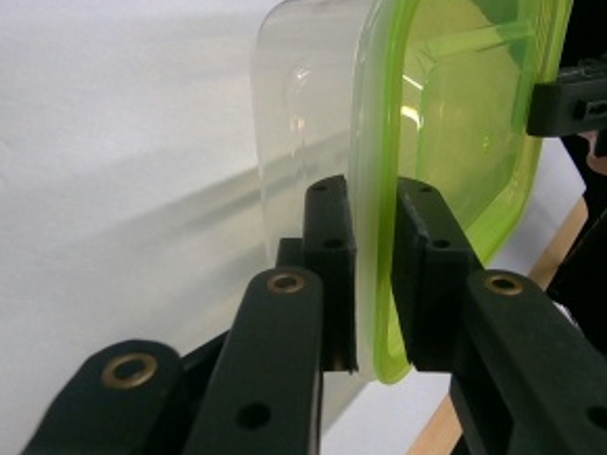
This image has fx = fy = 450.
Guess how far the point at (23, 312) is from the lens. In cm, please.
Roughly 12.8cm

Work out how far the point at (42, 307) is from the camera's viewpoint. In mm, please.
Roughly 131mm

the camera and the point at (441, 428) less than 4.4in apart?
No

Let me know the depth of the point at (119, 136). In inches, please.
Roughly 6.4in

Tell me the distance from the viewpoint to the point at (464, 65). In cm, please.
Roughly 17.1cm

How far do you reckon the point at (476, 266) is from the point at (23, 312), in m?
Roughly 0.118m

